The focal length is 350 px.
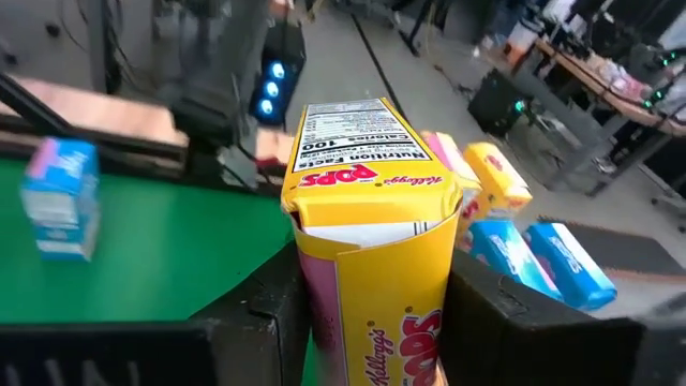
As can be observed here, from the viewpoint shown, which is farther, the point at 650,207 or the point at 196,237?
the point at 650,207

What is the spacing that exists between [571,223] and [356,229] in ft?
10.28

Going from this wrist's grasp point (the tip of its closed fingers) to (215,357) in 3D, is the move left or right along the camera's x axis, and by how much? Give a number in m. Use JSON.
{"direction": "left", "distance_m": 0.024}

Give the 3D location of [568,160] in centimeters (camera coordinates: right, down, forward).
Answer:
(196.2, -26.2, 296.3)

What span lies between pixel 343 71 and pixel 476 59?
2641 mm

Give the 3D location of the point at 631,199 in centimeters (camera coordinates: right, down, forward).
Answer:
(286.9, 8.9, 338.5)

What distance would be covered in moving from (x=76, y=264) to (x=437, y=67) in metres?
4.27

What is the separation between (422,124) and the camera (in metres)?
2.86

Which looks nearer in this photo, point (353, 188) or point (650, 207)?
point (353, 188)

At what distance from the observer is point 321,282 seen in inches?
2.99

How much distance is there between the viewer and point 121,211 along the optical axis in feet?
1.52

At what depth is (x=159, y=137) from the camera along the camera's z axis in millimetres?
571

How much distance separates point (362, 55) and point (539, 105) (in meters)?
1.80

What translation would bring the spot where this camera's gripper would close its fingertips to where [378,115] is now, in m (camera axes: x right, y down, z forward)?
(0.003, -0.044, 0.010)

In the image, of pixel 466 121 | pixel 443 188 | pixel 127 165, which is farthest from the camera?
pixel 466 121

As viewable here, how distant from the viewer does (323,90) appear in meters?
2.66

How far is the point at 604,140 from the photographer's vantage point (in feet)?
9.09

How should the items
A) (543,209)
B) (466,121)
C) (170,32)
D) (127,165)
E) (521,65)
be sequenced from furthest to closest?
(521,65) → (466,121) → (543,209) → (170,32) → (127,165)

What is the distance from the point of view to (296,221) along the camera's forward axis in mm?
73

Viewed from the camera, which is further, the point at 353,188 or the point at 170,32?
the point at 170,32

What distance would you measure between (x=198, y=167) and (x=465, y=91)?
381.0cm

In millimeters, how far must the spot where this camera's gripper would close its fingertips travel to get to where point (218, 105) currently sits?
408

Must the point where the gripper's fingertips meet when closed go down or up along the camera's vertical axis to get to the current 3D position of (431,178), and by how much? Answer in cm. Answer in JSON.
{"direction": "up", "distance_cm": 2.1}

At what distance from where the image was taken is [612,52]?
3.18m

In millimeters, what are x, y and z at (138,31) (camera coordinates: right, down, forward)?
(-1182, -937, 2033)

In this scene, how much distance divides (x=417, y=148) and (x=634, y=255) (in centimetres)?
341.6

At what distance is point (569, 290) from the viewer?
0.888ft
